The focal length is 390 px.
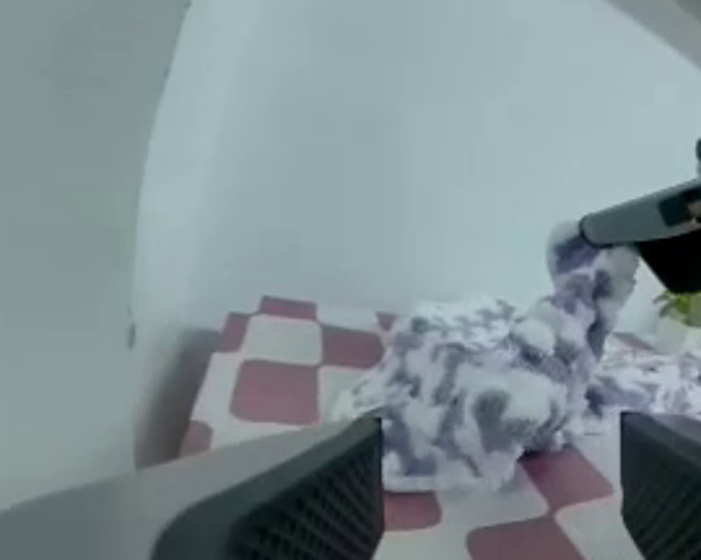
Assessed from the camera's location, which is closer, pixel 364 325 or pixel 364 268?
pixel 364 325

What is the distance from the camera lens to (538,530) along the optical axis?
7.95 inches

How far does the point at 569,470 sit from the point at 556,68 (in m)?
0.556

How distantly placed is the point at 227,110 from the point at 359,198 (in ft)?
0.653

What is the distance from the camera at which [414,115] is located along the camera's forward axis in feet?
1.638

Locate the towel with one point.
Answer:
(489, 382)

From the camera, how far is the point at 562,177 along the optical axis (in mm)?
542

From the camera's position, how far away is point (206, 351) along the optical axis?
56.2 centimetres

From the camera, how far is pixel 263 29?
45.4cm

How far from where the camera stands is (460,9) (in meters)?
0.457

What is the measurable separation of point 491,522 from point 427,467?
0.052 metres

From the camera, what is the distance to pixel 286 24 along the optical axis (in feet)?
1.491

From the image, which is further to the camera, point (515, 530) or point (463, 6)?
point (463, 6)

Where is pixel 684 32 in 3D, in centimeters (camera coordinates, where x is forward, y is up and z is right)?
(46.8, 48.5, 60.4)

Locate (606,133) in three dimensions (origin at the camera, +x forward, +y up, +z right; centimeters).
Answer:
(52.5, 24.7, 41.4)

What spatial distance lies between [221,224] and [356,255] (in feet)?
0.583

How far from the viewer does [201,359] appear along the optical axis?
0.564 metres

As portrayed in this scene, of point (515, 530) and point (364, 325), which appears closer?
point (515, 530)
